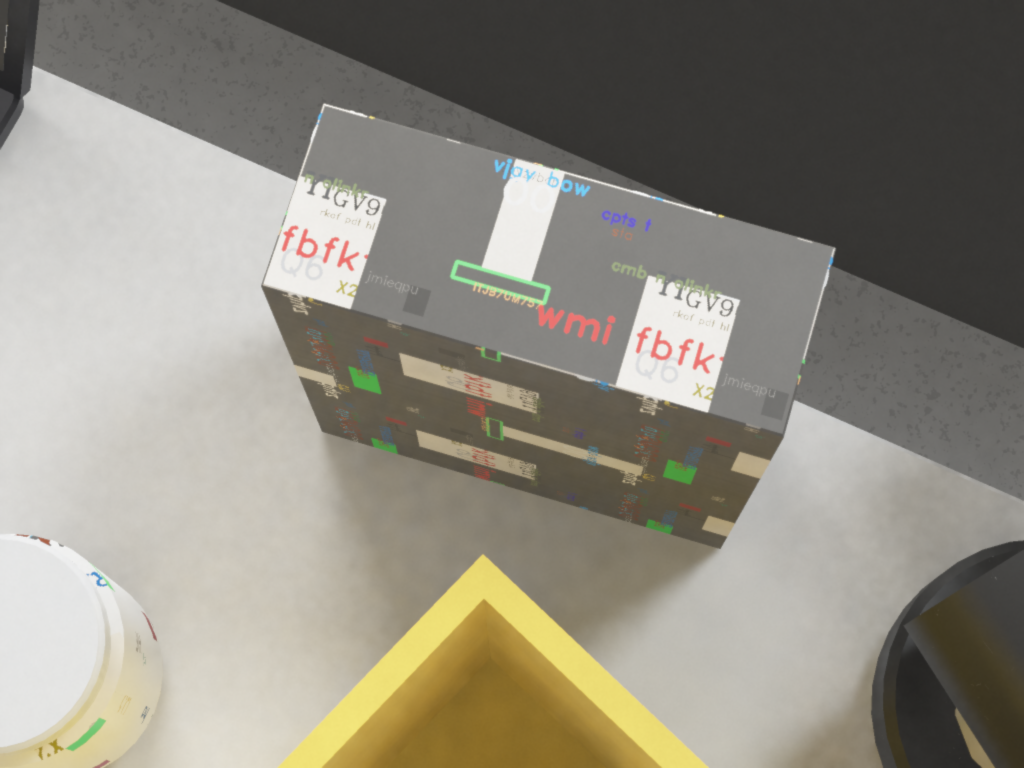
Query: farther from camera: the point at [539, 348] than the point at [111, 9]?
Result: Nope
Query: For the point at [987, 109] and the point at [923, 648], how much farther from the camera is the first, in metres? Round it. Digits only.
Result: 0.46
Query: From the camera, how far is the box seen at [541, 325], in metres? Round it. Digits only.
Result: 0.64
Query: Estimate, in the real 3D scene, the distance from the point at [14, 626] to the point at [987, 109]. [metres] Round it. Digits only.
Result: 0.67
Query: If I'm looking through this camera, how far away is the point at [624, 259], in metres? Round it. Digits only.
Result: 0.65
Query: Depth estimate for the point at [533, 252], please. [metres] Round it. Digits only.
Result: 0.65
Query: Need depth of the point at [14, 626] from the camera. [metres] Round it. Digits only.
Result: 0.72
